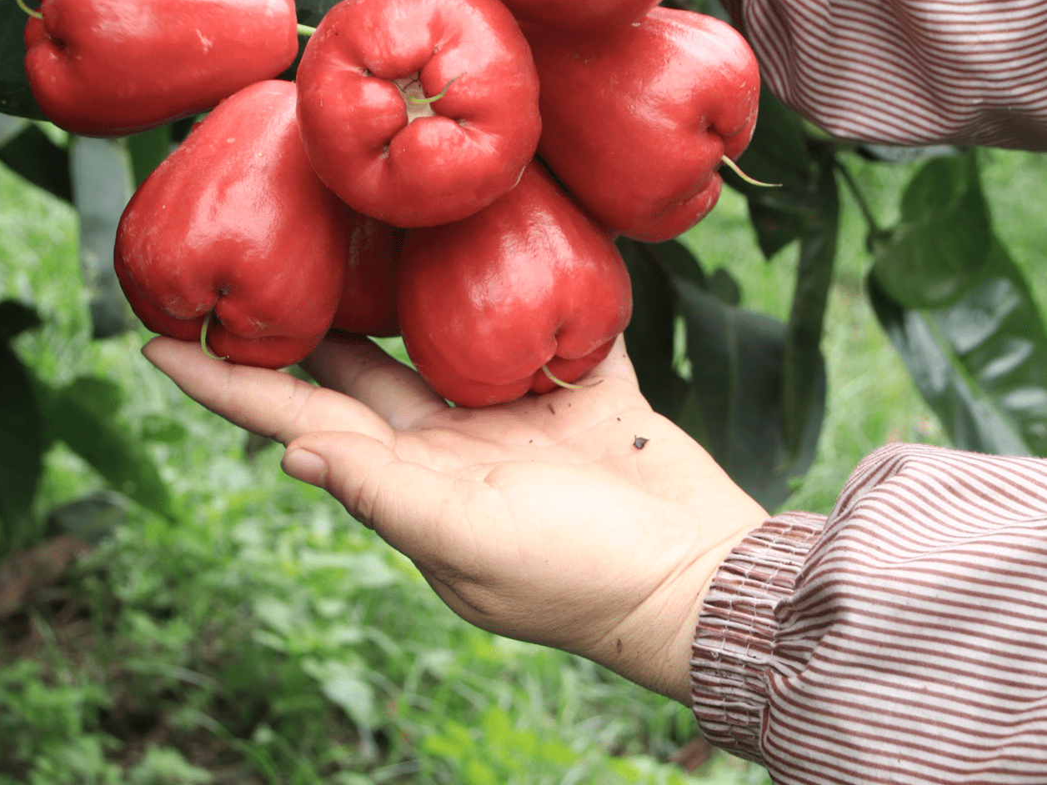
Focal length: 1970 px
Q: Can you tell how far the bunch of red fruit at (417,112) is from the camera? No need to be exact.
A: 45 cm
